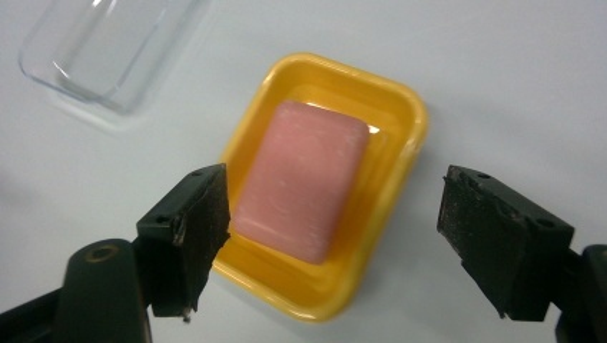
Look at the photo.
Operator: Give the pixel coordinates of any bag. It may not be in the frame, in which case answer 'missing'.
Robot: missing
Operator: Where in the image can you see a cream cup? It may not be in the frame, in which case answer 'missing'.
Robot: missing
Operator: The spot at pixel [471, 256] and the spot at pixel [291, 165]: which is further from the camera?
Robot: The spot at pixel [291, 165]
Operator: I want to know how far the dish at pixel [400, 93] is from the camera. It may not be in the frame, in which case answer 'missing'.
Robot: 16.1 centimeters
Operator: Can the camera see the soap right now?
Robot: Yes
Operator: The spot at pixel [35, 245] is how far from the camera?
Robot: 21.6 centimeters
